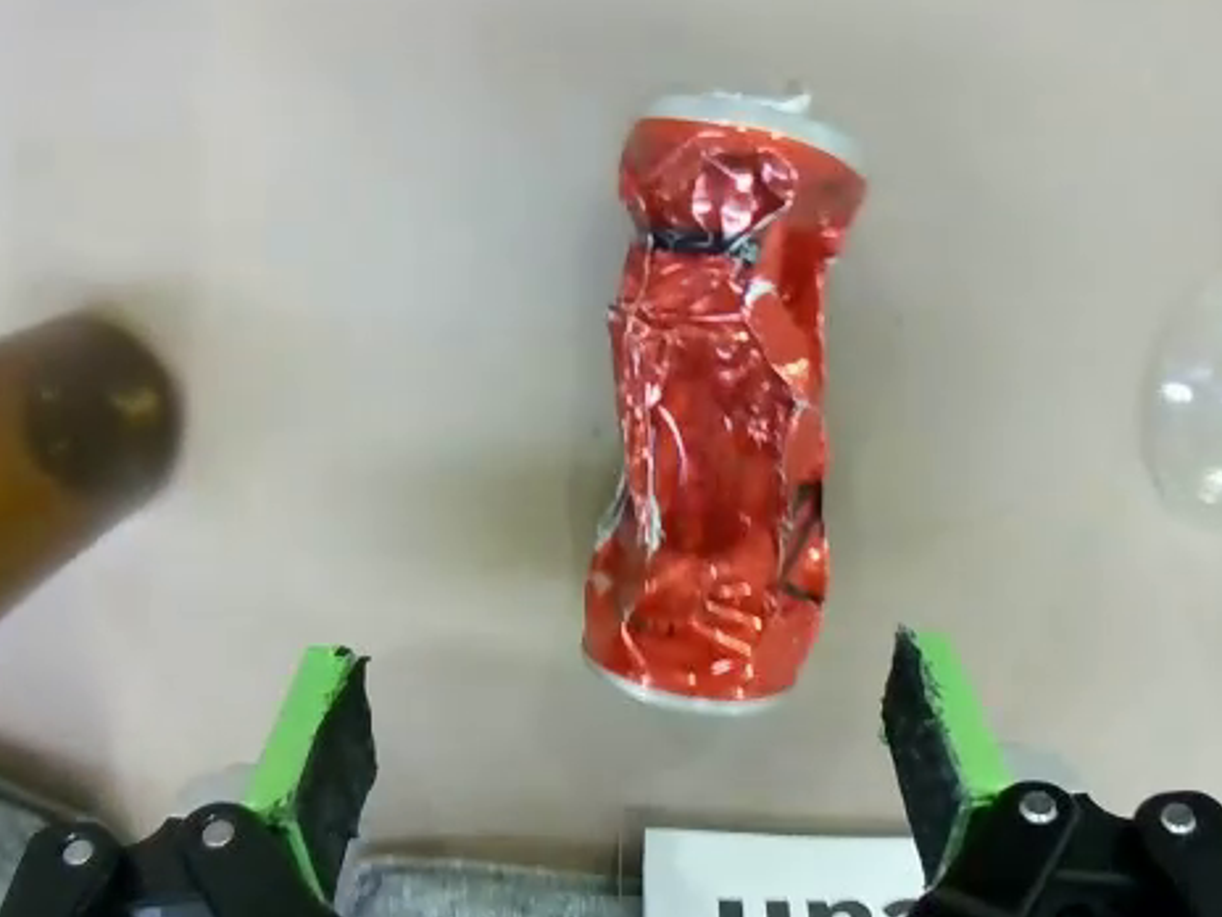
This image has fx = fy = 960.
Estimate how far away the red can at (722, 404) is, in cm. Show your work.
Physical size: about 12.1 cm
Edge pixels: (698, 703), (747, 104)
Apparent size = sqrt((747 - 698)^2 + (703 - 104)^2) = 601 px
Depth = focal length * physical size / apparent size = 960 * 12.1 / 601 = 19.3 cm
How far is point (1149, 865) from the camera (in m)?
0.083
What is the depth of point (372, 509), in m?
0.236
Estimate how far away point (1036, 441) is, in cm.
23.8
